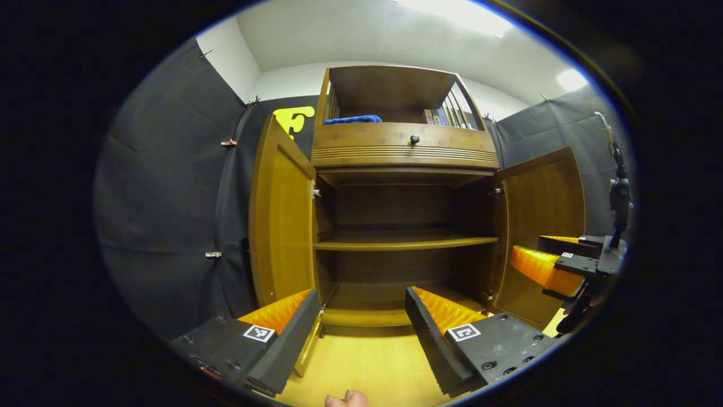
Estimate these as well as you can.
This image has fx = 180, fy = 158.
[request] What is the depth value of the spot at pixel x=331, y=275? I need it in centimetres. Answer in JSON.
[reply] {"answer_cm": 68.9}
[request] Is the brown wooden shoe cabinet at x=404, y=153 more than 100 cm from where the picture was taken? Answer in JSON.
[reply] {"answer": false}
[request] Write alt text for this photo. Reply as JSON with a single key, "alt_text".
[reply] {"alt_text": "Fisheye view from a gripper facing a brown wooden cabinet with its doors open and empty shelves inside."}
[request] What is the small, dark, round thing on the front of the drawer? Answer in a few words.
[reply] A drawer knob.
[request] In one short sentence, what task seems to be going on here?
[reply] Grippers seem to be opening or closing the doors of a wooden cabinet.
